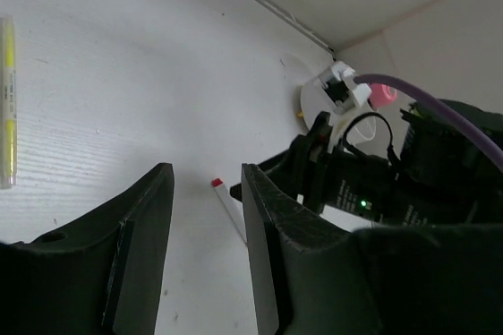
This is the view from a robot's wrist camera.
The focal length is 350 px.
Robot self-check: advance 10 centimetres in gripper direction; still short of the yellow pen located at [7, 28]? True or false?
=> true
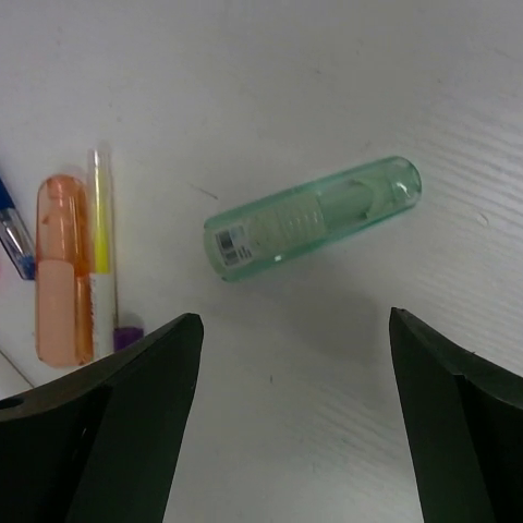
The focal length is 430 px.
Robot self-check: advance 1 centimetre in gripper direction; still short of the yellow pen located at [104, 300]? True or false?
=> true
